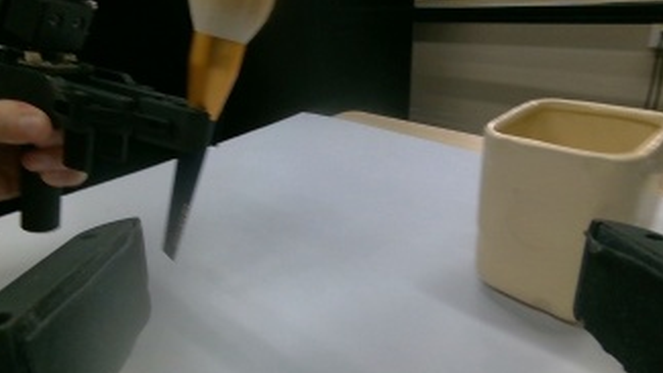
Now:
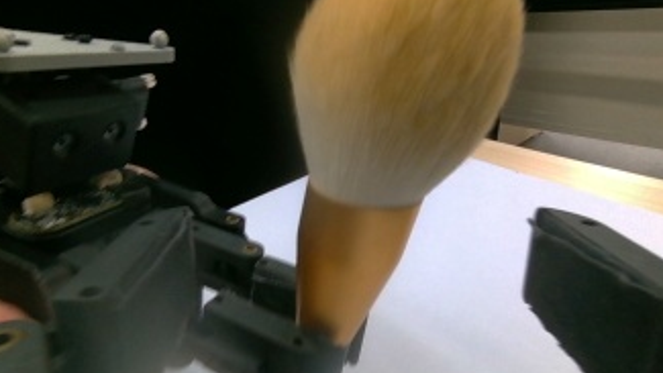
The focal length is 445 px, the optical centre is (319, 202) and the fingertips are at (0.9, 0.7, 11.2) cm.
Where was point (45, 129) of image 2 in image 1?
[50, 6]
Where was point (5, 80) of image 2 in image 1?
out of view
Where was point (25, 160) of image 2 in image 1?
[35, 22]
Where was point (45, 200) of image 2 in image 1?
[38, 55]
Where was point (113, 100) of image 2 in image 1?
[79, 6]
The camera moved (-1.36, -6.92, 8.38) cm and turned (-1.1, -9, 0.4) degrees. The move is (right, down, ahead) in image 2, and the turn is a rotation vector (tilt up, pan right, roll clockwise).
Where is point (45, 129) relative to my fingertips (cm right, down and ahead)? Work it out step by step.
Same point in image 1: (50, 6)
Lens distortion: small
Corrected for the turn = (50, 6) rotated by (1.1, 9, -0.4) degrees = (135, 13)
Parallax in y = 13 - 129 = -116 px
Pixels from centre = 13 - 202 = -189 px
Depth = (focal length · move down - pixels from centre · move ahead) / parallax = (445 · (-6.92) - (-189) · 8.38) / (-116) = (-3079.4 - (-1583.82)) / (-116) = -1495.58 / (-116) = 12.9 cm
Right of the camera = (x - centre x) · depth / focal length = (45 - 319) · 12.9 / 445 = -7.9 cm
Down from the camera = (y - centre y) · depth / focal length = (129 - 202) · 12.9 / 445 = -2.1 cm
From the fingertips = (right, down, depth) - fingertips = (-7.9, -2.1, 12.9) - (0.9, 0.7, 11.2) = (-8.8, -2.8, 1.7) cm
Would closing now pinch that exact spot? no
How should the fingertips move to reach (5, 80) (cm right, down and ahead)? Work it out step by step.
Same point in image 1: out of view, so can't triangulate
Estimated depth ≈ 12.7 cm
Right of the camera = (x - centre x) · depth / focal length = (5 - 319) · 12.7 / 445 = -9.0 cm
Down from the camera = (y - centre y) · depth / focal length = (80 - 202) · 12.7 / 445 = -3.5 cm
From the fingertips = (right, down, depth) - fingertips = (-9.0, -3.5, 12.7) - (0.9, 0.7, 11.2) = (-9.9, -4.2, 1.5) cm
Would closing now pinch that exact spot? no
